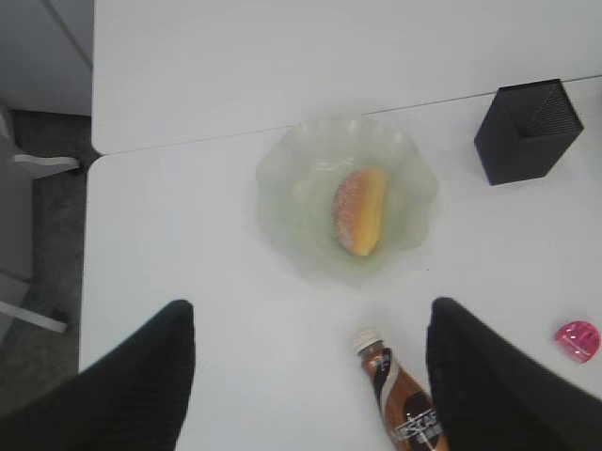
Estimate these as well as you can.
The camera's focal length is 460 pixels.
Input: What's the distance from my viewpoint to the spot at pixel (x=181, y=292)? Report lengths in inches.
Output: The spot at pixel (x=181, y=292) sits about 22.6 in away.
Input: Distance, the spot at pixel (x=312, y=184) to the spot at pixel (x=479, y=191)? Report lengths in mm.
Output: Close to 215 mm.
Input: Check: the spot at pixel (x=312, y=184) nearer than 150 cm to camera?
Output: Yep.
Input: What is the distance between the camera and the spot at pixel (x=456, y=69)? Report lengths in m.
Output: 0.685 m or so.
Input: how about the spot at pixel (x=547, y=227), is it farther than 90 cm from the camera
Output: Nope.
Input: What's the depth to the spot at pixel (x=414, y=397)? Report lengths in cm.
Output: I'd say 45.6 cm.
